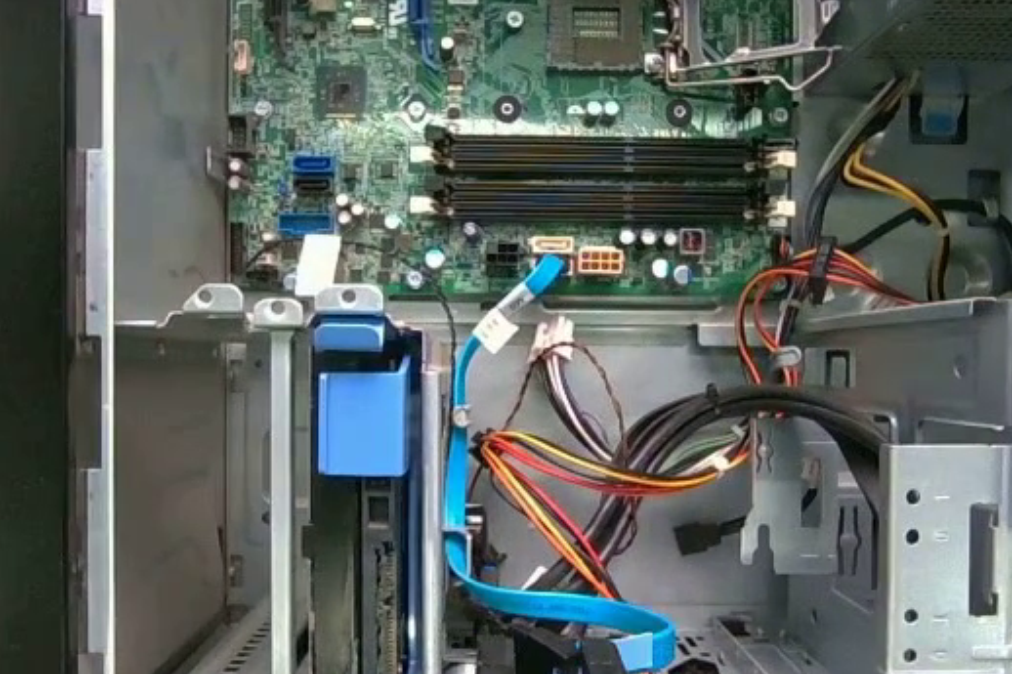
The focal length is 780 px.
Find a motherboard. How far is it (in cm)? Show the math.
Position in the image: (485, 84)
Edge pixels: (231, 96), (792, 96)
Size in pixels = 792 - 231 = 561 px
Actual size ≈ 24.2 cm
Depth = focal length * actual size / size in pixels = 780 * 24.2 / 561 = 33.6 cm
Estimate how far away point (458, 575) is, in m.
0.25
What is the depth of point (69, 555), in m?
0.18
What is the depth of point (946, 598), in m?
0.19
